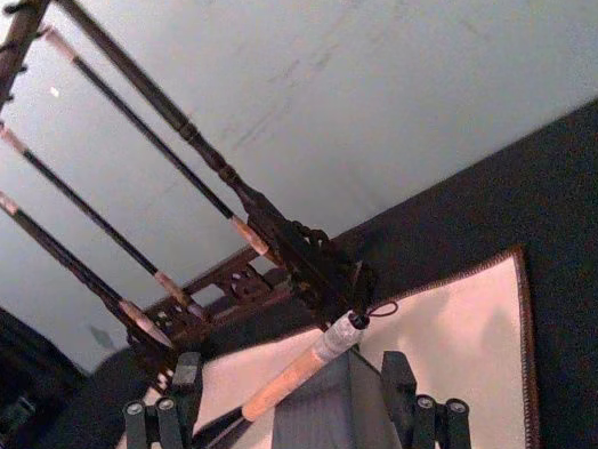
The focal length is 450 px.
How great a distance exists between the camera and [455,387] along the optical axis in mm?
256

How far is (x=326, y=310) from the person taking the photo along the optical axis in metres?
0.345

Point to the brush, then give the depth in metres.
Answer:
(292, 375), 0.256 metres

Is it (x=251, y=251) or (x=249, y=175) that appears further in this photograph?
(x=249, y=175)

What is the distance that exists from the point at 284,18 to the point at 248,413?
0.333 meters

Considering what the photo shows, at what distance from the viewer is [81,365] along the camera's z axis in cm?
105.3

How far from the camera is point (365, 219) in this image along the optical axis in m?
0.522

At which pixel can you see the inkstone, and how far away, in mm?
(320,424), 243 mm

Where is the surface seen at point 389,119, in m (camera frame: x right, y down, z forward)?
(0.087, -0.101, 0.439)

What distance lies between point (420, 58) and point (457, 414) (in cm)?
33.4

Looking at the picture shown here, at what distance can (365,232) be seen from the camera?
19.50 inches

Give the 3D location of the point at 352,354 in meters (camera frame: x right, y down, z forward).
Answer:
(0.032, 0.080, 0.279)

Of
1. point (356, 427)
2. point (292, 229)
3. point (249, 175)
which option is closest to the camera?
point (356, 427)

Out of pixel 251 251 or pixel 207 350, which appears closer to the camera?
pixel 251 251

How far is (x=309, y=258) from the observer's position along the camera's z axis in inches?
13.82

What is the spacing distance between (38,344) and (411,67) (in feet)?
3.379

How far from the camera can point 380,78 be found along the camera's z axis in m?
0.417

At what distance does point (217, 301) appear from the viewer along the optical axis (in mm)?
679

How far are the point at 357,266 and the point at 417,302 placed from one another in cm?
7.7
